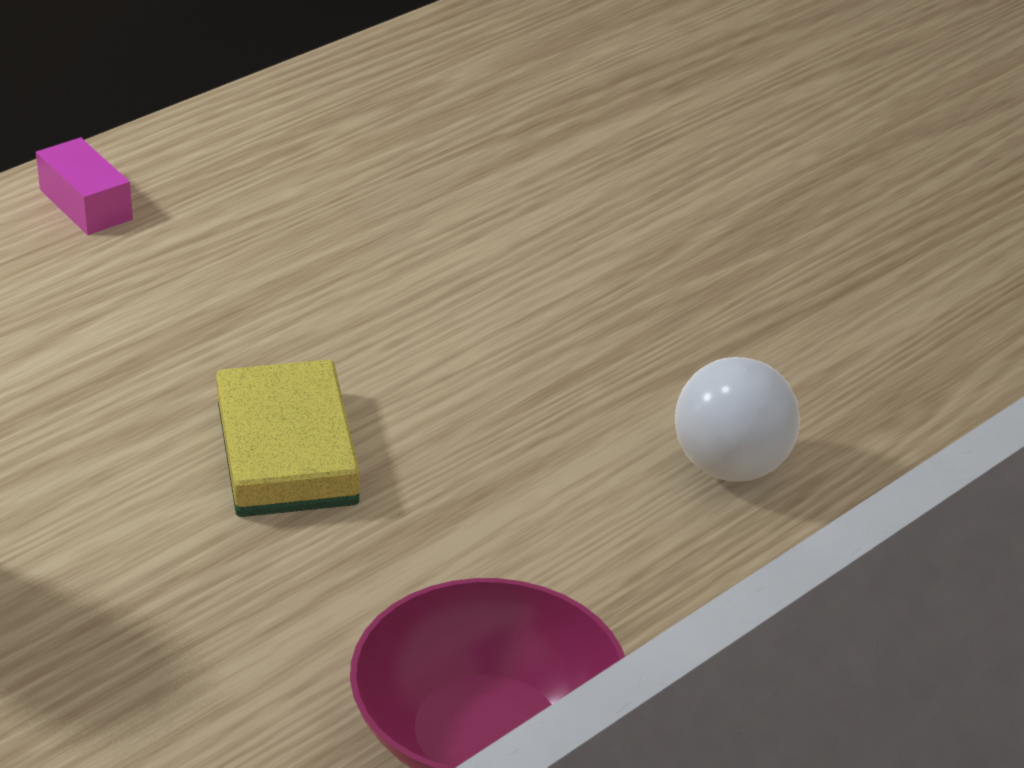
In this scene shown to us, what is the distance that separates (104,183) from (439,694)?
462 millimetres

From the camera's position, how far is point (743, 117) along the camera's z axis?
1.507 metres

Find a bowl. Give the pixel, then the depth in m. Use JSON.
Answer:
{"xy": [472, 665], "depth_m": 1.068}

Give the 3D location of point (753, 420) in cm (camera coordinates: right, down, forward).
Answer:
(12.6, 1.9, 115.4)

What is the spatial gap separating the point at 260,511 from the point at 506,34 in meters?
0.550

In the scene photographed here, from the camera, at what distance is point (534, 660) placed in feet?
3.498

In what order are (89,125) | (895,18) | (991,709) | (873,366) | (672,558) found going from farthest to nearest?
1. (89,125)
2. (895,18)
3. (873,366)
4. (672,558)
5. (991,709)

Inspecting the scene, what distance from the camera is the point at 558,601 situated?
1.061m

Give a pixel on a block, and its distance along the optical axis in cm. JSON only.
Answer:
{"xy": [84, 186], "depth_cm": 135.8}

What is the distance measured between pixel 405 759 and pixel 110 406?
342 mm

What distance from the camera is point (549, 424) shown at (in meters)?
1.231

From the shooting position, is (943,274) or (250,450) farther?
(943,274)

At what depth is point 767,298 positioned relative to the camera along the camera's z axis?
1.336m

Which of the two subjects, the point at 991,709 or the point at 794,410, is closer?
the point at 991,709

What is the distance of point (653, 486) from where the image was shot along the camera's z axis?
3.909 feet

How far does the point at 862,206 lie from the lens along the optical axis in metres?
1.422

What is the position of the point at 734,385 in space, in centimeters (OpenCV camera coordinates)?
(11.6, 0.1, 115.9)

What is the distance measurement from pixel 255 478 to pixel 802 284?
0.386 metres

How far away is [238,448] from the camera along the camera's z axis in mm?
1167
